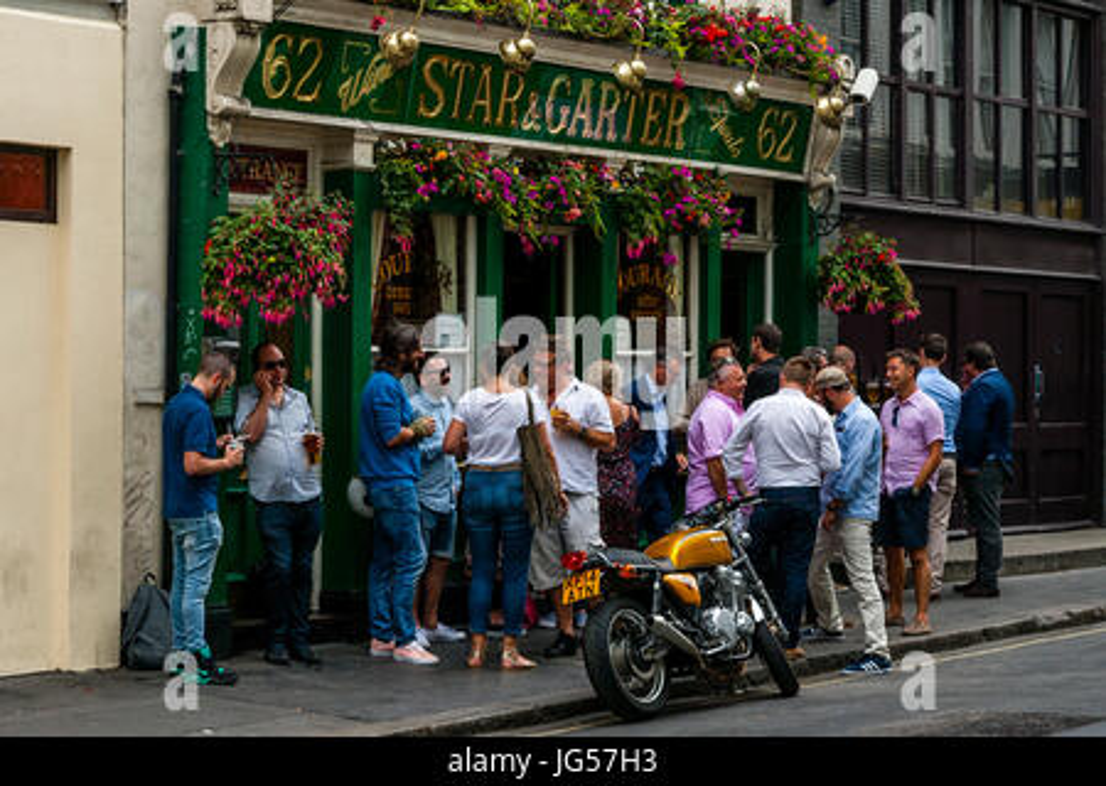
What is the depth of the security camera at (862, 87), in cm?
1667.2
